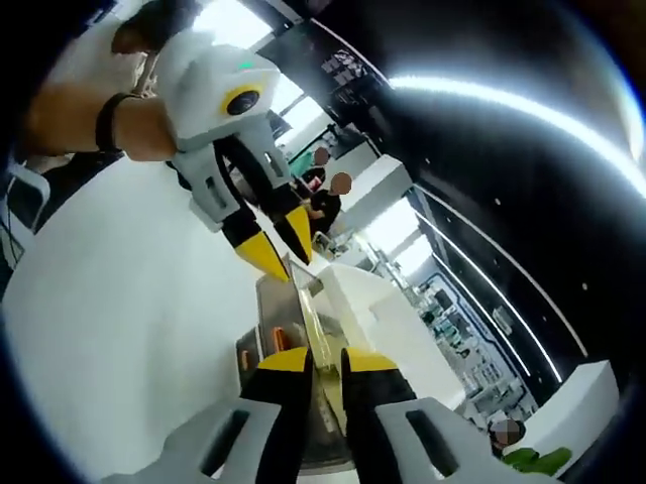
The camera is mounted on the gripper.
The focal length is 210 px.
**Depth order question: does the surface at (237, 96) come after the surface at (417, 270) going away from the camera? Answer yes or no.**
no

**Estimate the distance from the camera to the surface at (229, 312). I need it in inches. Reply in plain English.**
The camera is separated from the surface at (229, 312) by 14.6 inches.

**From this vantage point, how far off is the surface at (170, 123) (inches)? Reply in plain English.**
The camera is separated from the surface at (170, 123) by 3.5 inches.

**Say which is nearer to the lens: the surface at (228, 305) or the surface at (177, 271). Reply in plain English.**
For the surface at (228, 305) versus the surface at (177, 271), closer to the camera is the surface at (177, 271).

